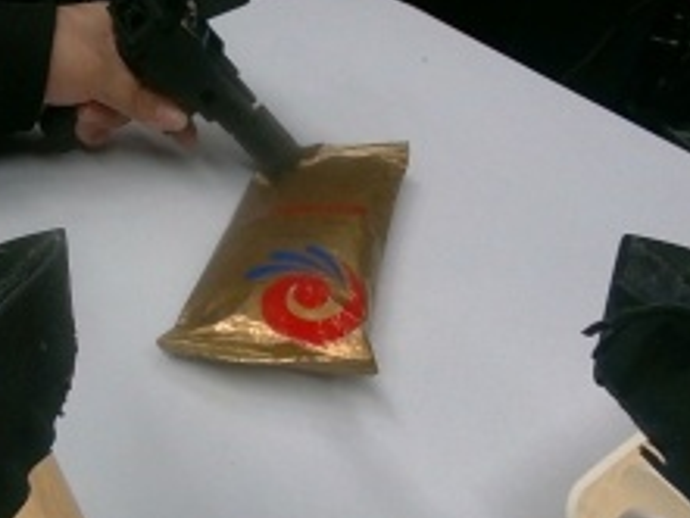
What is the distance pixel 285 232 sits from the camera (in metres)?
0.341

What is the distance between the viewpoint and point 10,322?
2.73 inches

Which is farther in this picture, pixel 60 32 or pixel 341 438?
pixel 60 32

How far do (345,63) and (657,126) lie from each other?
168.4 cm

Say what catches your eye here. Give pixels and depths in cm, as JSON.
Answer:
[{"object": "packet", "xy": [304, 260], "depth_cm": 32.4}]

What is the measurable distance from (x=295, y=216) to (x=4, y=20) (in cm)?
18.5

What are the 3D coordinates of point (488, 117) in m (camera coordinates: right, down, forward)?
(0.109, -0.110, 0.538)

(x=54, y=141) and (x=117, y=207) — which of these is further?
(x=54, y=141)

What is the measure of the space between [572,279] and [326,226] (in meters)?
0.148

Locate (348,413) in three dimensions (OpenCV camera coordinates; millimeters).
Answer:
(0, 67, 298)

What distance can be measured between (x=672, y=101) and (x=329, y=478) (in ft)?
6.587

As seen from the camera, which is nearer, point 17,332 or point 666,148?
point 17,332

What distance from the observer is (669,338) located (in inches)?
3.47

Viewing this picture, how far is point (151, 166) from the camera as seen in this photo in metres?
0.414

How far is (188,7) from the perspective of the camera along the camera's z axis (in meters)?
0.349

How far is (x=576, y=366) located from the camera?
345 millimetres

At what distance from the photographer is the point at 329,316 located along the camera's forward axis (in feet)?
0.987

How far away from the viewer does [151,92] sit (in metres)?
0.364
